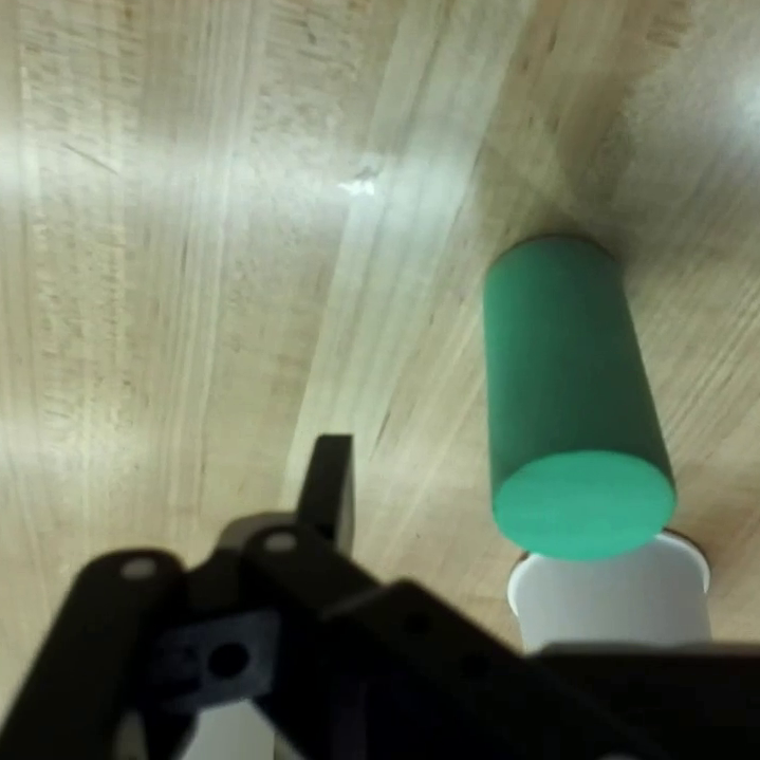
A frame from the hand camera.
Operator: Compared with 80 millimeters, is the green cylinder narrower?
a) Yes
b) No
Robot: a)
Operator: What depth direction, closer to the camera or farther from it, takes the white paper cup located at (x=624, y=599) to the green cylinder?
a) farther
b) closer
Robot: b)
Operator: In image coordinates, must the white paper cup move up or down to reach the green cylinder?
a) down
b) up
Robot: b)
